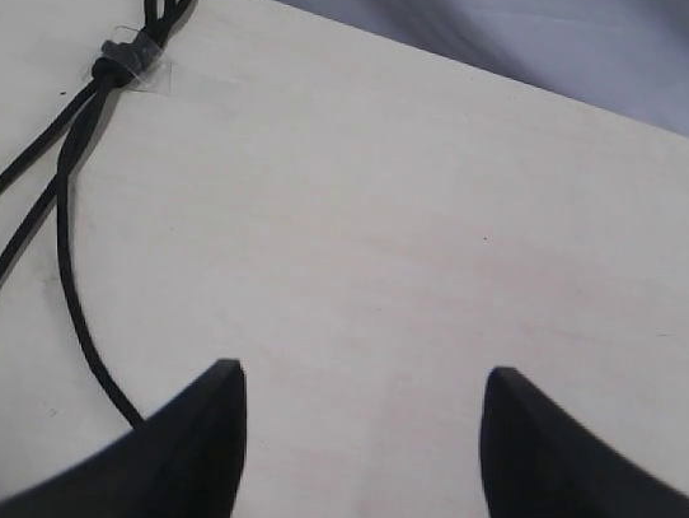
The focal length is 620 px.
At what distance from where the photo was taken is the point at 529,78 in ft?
2.726

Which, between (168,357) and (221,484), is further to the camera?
(168,357)

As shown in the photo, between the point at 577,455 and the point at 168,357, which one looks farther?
the point at 168,357

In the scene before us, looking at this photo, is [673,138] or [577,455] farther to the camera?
[673,138]

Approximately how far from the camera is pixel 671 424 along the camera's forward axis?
38.1 cm

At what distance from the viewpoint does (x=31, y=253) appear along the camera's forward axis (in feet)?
1.201

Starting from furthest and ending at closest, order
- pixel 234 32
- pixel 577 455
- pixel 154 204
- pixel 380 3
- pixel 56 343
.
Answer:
pixel 380 3
pixel 234 32
pixel 154 204
pixel 56 343
pixel 577 455

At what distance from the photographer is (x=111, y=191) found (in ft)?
1.293

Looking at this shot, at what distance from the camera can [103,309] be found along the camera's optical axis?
358mm

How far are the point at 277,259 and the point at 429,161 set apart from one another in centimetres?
13.6

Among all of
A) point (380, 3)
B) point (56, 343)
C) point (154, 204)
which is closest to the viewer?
point (56, 343)

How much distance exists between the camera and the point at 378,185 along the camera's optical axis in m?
0.430

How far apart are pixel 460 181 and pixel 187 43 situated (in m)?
0.224

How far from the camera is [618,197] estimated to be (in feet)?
1.509

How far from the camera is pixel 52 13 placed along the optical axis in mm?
455

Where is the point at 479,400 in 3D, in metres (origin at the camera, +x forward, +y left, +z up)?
(0.368, -0.079, -0.083)

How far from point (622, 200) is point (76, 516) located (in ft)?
1.514

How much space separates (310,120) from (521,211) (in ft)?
0.534

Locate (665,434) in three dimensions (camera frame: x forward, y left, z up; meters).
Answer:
(0.377, -0.192, -0.105)

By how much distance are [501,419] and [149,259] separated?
30.7cm

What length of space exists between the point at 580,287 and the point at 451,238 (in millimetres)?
91

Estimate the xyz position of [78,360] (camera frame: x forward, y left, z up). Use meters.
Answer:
(0.342, 0.143, -0.055)

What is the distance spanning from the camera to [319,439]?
0.343 m
